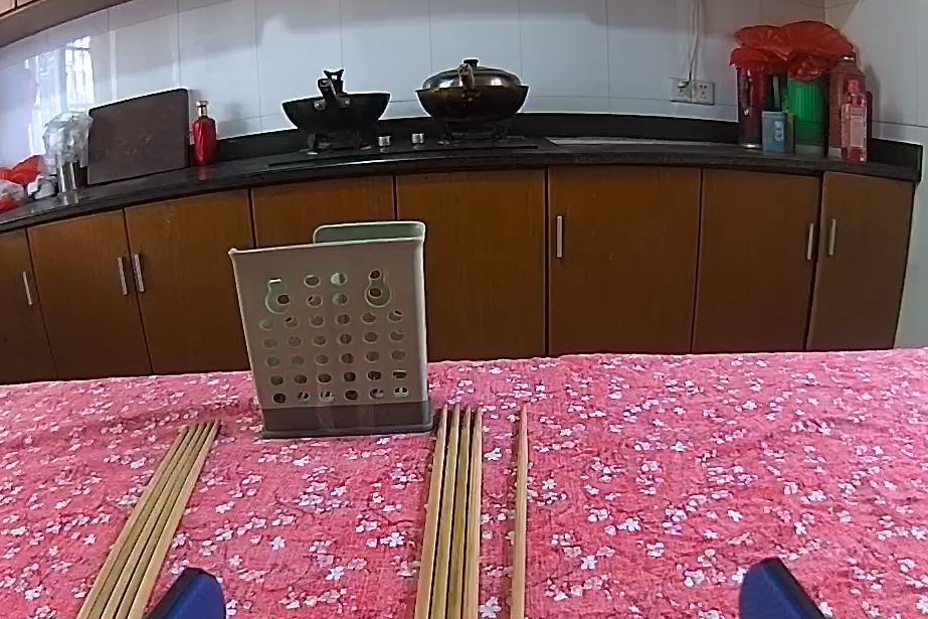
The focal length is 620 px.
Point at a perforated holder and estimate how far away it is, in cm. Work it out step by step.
Position in the image: (336, 334)
Edges: (245, 333), (425, 326)
Size in pixels = sqrt((425 - 245)^2 + (333 - 326)^2) = 180 px
Actual size: about 12.8 cm
Depth = focal length * actual size / size in pixels = 620 * 12.8 / 180 = 44.1 cm
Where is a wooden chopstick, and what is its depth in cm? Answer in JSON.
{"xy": [521, 498], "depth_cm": 36.6}
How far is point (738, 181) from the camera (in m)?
1.501
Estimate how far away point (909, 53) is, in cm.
138.4
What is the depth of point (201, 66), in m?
1.794
